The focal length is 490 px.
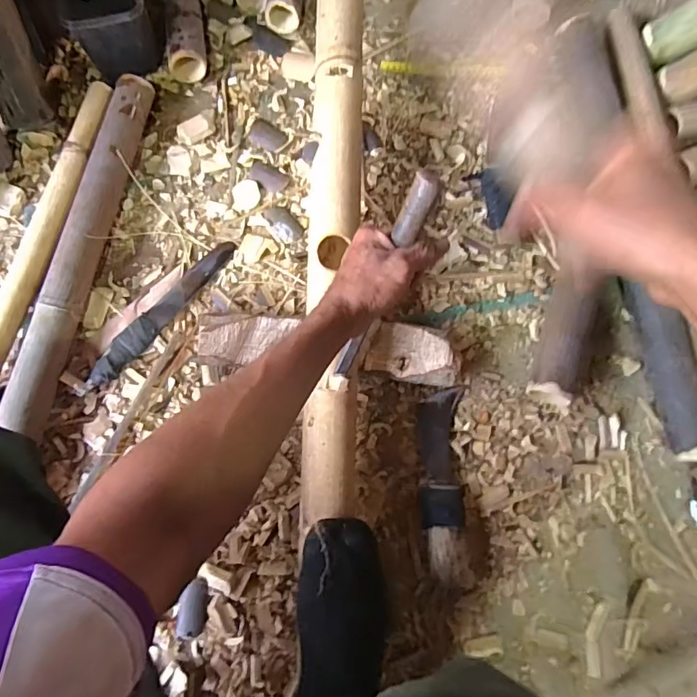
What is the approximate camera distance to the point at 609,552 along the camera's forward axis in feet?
2.175

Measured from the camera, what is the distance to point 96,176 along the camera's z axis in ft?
2.032

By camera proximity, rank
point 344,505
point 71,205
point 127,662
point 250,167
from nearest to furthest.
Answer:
point 127,662 → point 344,505 → point 71,205 → point 250,167

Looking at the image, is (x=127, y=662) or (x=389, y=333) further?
(x=389, y=333)

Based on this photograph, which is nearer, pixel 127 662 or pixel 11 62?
pixel 127 662

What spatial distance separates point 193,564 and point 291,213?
1.677ft

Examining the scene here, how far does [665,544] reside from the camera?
0.673 metres

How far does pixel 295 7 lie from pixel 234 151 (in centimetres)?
23.4

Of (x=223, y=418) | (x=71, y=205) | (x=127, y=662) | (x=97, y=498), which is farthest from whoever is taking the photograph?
(x=71, y=205)

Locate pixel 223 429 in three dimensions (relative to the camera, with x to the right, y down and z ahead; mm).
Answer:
(-84, 52, 317)

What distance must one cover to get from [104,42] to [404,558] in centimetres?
78.4

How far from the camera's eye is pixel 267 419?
34.7 centimetres

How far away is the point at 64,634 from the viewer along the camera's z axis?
0.198 m

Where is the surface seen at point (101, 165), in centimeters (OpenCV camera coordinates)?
(-34.3, -25.3, 62.6)

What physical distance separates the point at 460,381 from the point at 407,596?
27.2 cm

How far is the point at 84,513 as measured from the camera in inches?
10.20

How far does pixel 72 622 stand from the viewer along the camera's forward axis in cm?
20.3

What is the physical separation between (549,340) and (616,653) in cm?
36.9

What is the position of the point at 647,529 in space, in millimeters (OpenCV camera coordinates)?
(366, 222, 673)

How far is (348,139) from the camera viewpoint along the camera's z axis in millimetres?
600

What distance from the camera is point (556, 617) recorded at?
64.0 cm

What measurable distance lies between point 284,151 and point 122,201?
0.249 m

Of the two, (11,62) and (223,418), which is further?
(11,62)
